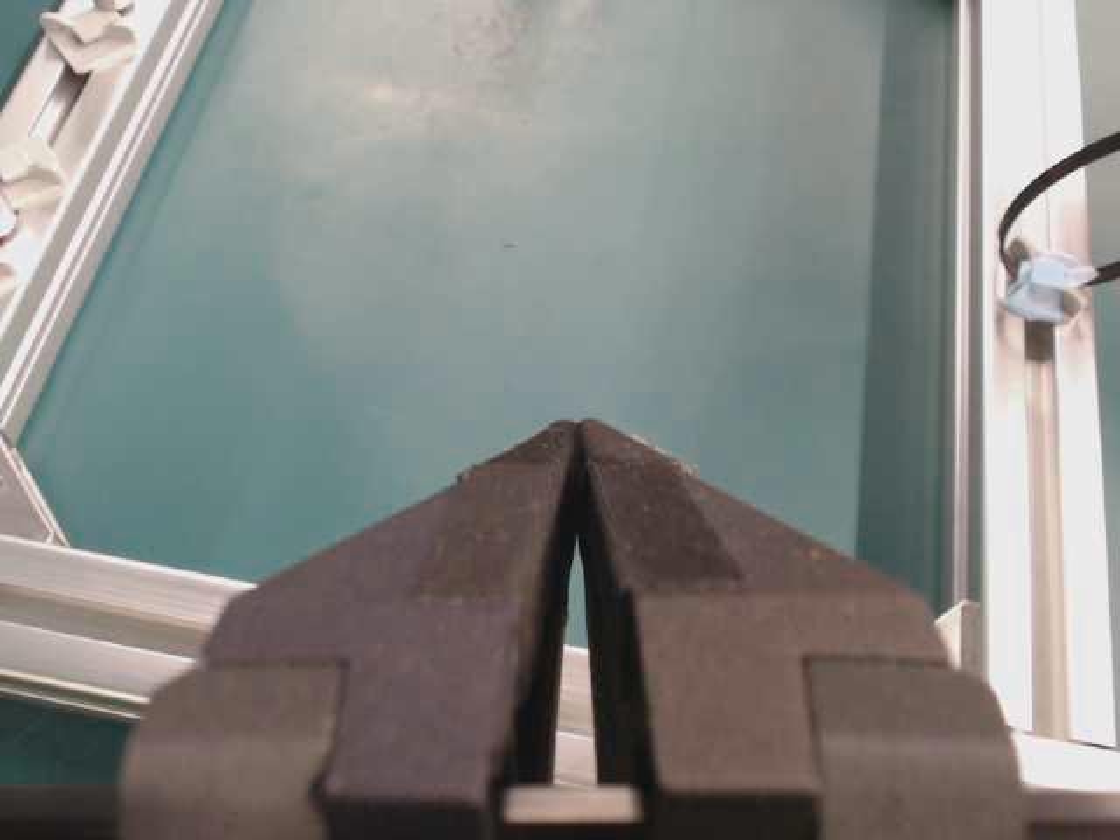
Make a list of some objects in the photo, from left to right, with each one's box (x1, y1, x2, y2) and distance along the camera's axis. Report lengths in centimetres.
silver aluminum frame: [0, 0, 1120, 791], 24.7 cm
white plastic cable clip: [40, 0, 136, 75], 31.3 cm
white plastic cable clip: [1003, 252, 1097, 326], 28.6 cm

